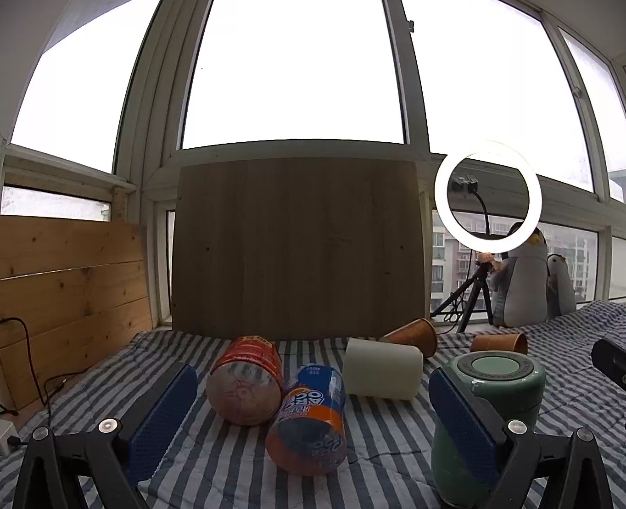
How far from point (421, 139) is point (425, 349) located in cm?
51.3

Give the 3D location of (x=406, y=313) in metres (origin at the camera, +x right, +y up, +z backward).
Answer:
(0.197, -0.120, -0.561)

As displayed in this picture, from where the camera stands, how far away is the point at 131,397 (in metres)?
0.28

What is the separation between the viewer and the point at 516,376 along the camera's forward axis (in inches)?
4.87

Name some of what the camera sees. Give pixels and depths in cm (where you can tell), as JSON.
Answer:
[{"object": "white cup", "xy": [381, 368], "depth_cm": 30.7}, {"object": "wooden board", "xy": [294, 240], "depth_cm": 57.8}, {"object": "green cup", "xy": [515, 389], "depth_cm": 11.4}, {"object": "pine panel", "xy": [64, 286]}]

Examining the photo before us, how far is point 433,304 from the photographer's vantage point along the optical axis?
0.69m

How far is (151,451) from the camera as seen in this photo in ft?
0.19

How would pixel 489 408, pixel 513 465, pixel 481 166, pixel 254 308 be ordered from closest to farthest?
pixel 513 465 → pixel 489 408 → pixel 254 308 → pixel 481 166

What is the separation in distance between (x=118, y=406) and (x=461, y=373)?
0.37 m

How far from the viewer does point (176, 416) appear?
7.8 centimetres

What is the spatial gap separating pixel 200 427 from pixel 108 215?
0.54 meters

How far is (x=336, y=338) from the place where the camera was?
52.5 cm

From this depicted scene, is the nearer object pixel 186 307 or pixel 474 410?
pixel 474 410

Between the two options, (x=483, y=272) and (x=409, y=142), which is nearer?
(x=483, y=272)

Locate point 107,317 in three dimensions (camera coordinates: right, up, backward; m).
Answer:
(-0.418, -0.117, -0.452)

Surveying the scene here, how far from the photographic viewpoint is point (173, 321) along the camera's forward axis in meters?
0.56

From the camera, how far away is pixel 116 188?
0.53 meters

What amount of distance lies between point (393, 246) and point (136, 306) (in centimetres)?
60.1
